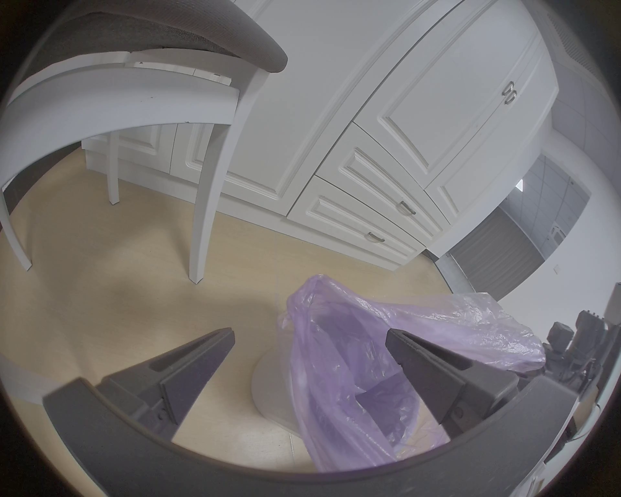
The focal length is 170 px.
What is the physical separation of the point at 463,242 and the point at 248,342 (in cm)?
730.0

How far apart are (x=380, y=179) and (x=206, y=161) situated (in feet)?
1.665

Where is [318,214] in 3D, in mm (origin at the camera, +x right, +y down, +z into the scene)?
(30, -126, 590)

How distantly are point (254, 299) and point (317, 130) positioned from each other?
1.531 feet

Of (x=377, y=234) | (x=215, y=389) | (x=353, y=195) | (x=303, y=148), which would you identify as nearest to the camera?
(x=215, y=389)

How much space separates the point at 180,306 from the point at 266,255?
0.974ft

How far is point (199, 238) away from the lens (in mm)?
255

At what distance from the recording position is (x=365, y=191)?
53.9 centimetres

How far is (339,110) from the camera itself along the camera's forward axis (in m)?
0.344

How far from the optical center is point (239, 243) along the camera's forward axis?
50.2 centimetres

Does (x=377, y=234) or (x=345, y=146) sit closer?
(x=345, y=146)

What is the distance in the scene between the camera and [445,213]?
0.668 metres

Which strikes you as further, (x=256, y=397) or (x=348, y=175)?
(x=348, y=175)

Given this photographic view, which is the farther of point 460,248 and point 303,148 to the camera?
point 460,248

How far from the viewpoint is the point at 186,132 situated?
1.034 ft

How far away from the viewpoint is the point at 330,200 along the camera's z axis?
1.811ft

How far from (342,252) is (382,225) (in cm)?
22.4

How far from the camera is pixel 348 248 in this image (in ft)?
2.526

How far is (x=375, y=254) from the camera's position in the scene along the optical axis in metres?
0.837

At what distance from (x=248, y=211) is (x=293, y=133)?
0.946 feet

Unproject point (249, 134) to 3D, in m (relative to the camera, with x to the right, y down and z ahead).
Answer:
(-0.155, -0.292, 0.361)

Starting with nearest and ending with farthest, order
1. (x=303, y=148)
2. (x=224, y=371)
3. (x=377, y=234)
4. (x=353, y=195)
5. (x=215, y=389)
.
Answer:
(x=215, y=389) < (x=224, y=371) < (x=303, y=148) < (x=353, y=195) < (x=377, y=234)

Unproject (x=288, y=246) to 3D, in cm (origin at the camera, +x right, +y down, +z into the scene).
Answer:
(-8.3, -1.2, 62.1)
